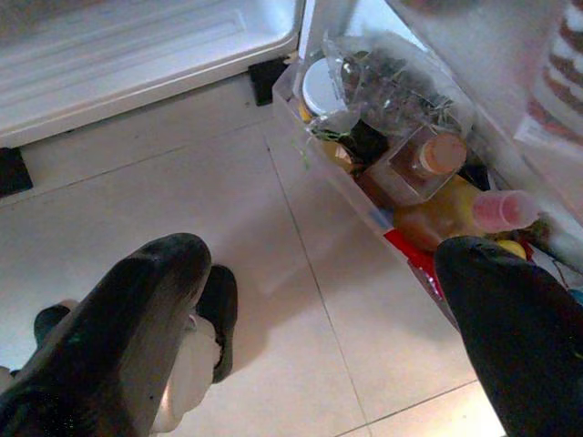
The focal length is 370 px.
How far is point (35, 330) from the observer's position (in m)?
0.615

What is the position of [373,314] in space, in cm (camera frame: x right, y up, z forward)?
(14.2, -17.3, 65.1)

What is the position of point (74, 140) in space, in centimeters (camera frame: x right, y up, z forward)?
(-37.7, 13.1, 63.2)

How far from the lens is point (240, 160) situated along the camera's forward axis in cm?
65.5

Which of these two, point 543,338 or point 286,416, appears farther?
point 286,416

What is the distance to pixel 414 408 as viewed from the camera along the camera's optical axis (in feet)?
2.113

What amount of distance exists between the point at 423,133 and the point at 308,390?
482 mm

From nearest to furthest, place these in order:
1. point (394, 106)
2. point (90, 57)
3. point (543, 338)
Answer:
point (543, 338)
point (394, 106)
point (90, 57)

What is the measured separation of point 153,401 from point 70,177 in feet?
2.203

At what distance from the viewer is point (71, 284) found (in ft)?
2.075

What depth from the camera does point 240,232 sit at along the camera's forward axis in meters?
0.653

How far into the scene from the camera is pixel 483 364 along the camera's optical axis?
81mm

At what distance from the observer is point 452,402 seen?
0.645 m

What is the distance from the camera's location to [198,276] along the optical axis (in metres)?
0.097

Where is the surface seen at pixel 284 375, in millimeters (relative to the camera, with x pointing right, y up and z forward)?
(-14, -277, 642)

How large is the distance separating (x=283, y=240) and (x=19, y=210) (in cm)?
45.9

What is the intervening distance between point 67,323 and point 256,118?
2.049 feet

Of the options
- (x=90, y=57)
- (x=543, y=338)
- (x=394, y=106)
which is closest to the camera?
(x=543, y=338)

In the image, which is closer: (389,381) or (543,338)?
(543,338)

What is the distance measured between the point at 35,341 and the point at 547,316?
765 mm

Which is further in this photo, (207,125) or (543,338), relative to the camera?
(207,125)

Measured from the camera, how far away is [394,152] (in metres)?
0.378

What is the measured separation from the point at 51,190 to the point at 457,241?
709mm
